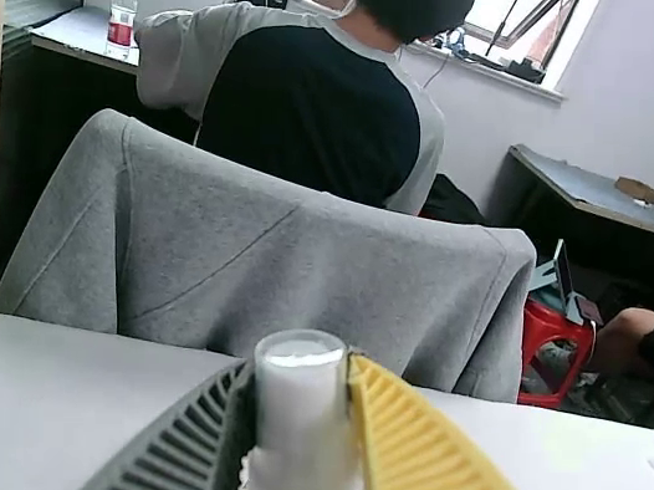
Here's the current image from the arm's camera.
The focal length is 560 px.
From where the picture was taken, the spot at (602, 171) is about 2.5 m away.
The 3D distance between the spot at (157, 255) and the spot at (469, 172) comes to 2.1 m.
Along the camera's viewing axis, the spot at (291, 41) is 0.8 m out.
